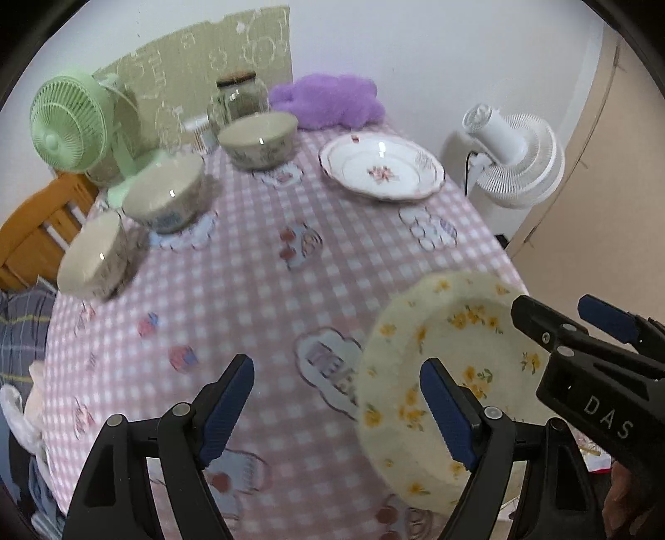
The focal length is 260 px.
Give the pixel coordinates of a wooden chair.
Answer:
[32, 232]

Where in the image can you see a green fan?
[68, 122]

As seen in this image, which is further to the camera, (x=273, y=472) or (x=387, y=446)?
(x=273, y=472)

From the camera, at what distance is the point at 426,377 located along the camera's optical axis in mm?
102

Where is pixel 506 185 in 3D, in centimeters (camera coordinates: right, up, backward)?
(40.2, 24.7, -46.8)

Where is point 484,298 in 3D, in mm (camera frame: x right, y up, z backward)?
(130, -7, -196)

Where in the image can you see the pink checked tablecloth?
(258, 290)

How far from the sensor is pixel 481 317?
201mm

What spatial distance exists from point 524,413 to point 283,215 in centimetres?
33.4

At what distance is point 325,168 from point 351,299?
172mm

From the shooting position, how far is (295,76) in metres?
0.383

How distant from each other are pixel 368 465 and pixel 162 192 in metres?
0.403

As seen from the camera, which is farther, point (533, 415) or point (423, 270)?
point (423, 270)

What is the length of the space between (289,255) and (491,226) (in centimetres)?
114.8

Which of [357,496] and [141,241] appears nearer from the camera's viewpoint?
[357,496]

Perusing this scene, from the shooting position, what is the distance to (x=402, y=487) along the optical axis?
0.414ft

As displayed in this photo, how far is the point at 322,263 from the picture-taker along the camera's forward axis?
0.261 m

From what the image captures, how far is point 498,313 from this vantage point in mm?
194

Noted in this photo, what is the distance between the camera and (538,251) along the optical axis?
916mm

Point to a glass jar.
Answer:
[242,96]

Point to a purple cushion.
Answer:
(327, 104)

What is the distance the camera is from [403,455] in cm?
13.6
